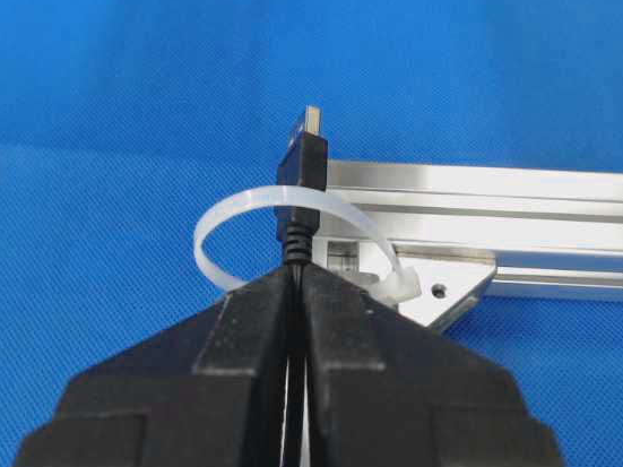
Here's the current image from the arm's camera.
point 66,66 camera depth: 0.287 metres.
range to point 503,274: 0.216 metres.
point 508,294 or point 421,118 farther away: Point 421,118.
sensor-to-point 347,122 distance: 0.272 metres.
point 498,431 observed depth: 0.073 metres.
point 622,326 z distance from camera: 0.226 metres.
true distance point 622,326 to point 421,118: 0.101 metres.
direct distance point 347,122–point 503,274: 0.088 metres.
